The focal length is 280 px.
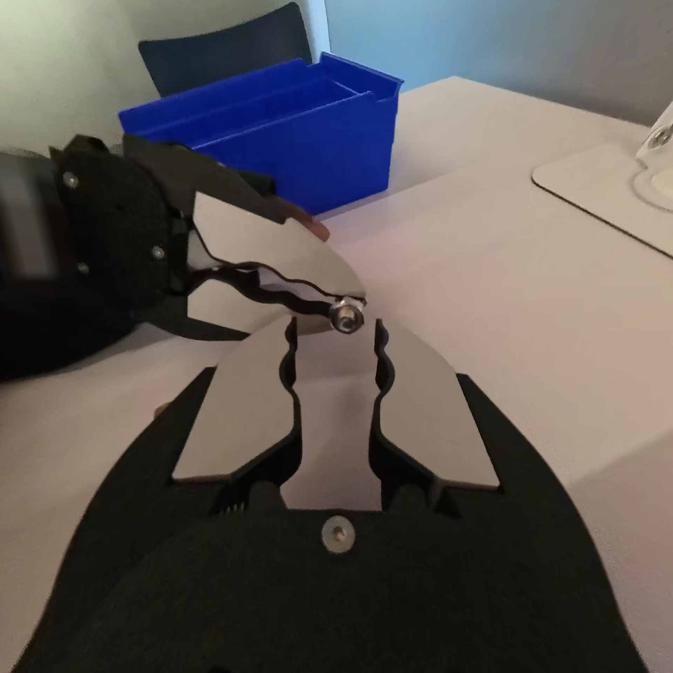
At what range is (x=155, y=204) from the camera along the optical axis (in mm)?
125

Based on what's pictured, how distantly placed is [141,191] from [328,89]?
39.8cm

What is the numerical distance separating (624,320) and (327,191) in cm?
28.5

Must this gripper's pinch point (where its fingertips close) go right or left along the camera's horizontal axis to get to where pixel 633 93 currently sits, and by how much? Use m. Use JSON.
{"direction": "right", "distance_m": 0.370}

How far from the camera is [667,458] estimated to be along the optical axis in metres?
0.146

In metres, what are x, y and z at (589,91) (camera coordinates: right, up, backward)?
(0.349, 0.338, -0.389)

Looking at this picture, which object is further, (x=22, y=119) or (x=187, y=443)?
(x=22, y=119)

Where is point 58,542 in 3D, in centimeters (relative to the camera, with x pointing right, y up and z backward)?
(-16.3, -12.1, -16.5)

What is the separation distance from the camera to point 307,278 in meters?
0.141

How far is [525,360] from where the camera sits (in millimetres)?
190

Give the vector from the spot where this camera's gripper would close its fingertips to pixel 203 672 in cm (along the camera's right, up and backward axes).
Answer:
(-1.6, -5.3, 10.7)

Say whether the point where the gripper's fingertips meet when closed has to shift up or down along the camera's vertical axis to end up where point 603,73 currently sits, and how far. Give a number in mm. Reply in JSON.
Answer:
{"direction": "up", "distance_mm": 333}

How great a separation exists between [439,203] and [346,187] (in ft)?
0.343

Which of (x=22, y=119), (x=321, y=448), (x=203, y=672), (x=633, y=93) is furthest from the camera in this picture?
(x=22, y=119)

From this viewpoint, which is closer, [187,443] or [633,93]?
[187,443]

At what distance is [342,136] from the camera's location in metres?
0.273

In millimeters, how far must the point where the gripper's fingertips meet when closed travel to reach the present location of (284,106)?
410

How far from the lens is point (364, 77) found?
0.997ft

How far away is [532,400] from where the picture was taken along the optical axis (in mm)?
173

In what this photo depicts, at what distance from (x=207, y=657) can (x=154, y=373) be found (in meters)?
0.233

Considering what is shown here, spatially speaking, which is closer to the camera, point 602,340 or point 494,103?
point 602,340

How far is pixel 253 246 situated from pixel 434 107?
522 mm

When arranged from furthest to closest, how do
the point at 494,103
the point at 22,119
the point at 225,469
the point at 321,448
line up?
the point at 22,119 > the point at 494,103 > the point at 321,448 > the point at 225,469

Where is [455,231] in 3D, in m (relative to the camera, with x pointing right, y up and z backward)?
(0.117, 0.103, -0.279)

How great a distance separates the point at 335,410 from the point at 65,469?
0.616 ft

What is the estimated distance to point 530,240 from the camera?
256mm

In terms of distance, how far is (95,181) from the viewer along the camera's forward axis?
12.1 centimetres
